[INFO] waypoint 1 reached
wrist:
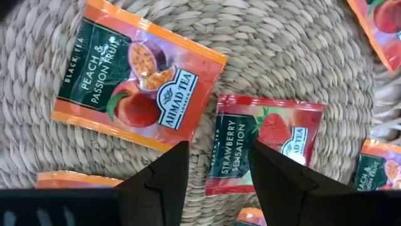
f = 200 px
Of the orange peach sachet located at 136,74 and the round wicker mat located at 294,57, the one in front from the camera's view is the orange peach sachet.
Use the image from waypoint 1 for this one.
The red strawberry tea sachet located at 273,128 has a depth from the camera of 12.9 cm.
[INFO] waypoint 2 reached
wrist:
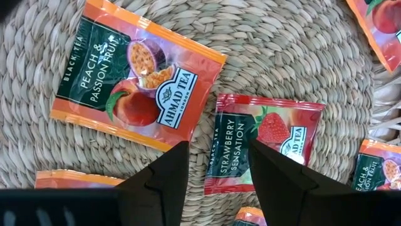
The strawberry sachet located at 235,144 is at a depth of 12.7 cm.
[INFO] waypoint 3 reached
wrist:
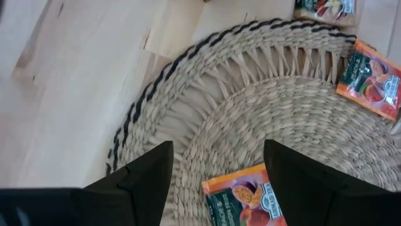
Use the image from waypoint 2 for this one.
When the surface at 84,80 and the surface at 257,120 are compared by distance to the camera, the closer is the surface at 84,80.
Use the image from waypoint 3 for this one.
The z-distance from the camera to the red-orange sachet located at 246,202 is 18.1 cm.
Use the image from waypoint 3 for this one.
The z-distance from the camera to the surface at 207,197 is 17.8 cm.
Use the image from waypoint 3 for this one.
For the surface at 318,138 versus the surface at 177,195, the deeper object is the surface at 318,138.
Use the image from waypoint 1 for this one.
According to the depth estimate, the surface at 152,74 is 10.9 cm from the camera.
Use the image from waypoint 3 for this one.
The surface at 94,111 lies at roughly 17.7 cm from the camera.
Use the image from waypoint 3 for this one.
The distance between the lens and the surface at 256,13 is 21.3 cm.
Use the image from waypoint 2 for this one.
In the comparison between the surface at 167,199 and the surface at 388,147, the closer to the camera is the surface at 167,199.
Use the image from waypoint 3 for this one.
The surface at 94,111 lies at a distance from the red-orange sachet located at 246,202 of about 15.6 cm.
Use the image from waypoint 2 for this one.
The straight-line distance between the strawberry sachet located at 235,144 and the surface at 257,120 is 2.0 cm.
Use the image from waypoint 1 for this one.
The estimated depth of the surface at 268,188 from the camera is 8.2 cm.
